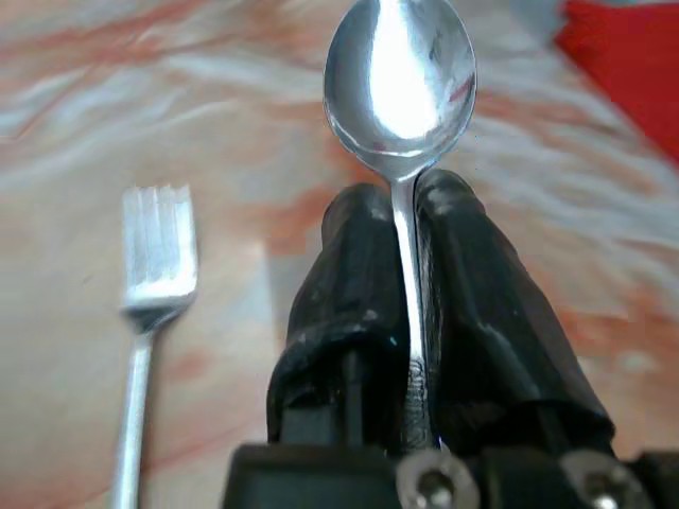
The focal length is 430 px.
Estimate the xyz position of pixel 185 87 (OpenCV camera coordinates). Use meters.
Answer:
(-0.083, -0.088, 0.232)

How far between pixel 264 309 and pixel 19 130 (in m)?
0.160

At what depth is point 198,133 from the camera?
0.208m

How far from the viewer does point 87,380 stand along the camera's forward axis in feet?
0.423

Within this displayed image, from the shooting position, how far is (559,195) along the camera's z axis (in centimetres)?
19.9

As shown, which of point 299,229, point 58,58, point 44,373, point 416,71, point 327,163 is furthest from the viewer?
point 58,58

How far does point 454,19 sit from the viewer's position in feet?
0.353

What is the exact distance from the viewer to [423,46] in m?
0.106

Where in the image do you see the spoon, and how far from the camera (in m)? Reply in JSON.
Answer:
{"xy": [402, 80], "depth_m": 0.105}

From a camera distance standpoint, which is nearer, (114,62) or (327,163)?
(327,163)

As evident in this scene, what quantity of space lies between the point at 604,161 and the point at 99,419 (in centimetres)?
24.9

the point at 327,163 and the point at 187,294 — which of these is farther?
the point at 327,163

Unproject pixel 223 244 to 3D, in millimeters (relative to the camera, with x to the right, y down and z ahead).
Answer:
(-44, -2, 164)

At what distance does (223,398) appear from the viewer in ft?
0.420

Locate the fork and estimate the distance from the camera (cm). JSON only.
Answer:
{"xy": [157, 276], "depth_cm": 15.1}

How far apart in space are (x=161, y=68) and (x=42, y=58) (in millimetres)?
69

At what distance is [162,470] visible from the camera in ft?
0.378

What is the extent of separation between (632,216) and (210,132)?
205mm

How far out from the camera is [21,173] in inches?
7.30
